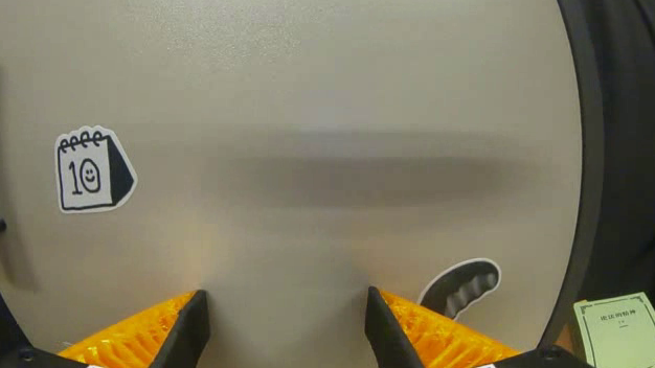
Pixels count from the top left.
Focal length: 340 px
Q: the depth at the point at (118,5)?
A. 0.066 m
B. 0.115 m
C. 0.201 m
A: B
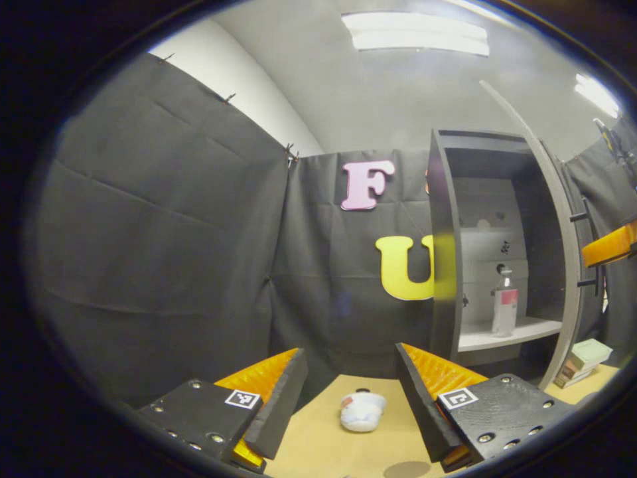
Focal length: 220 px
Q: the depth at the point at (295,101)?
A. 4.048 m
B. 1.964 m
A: B
